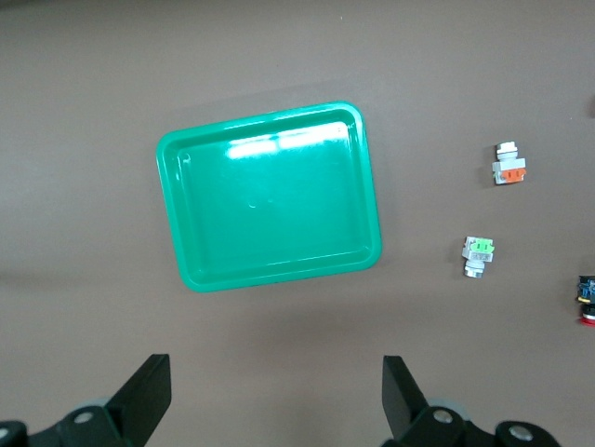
| the green tray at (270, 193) left/right from fingers (cm; count right as positive) | -4.1 |
| the green tray above/below tool axis (wrist cam) (cm; positive means down) | -8.1 |
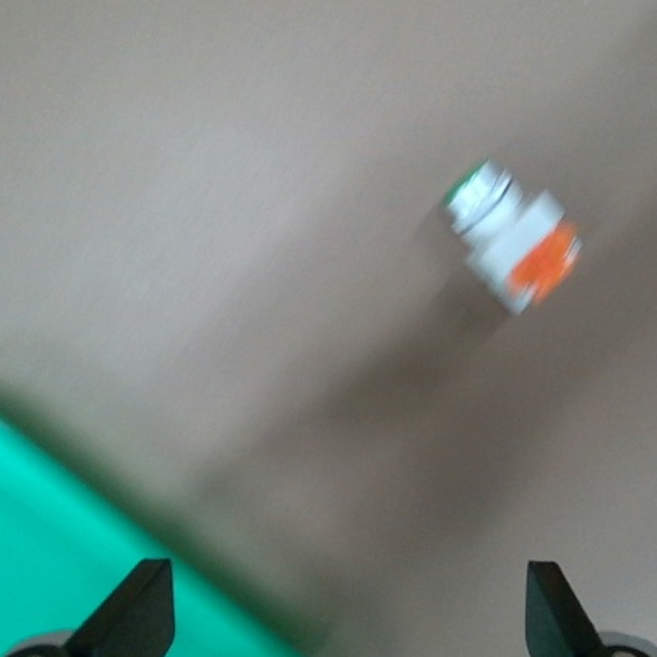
| the green tray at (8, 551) left/right from fingers (cm; count right as positive) | -17.0 |
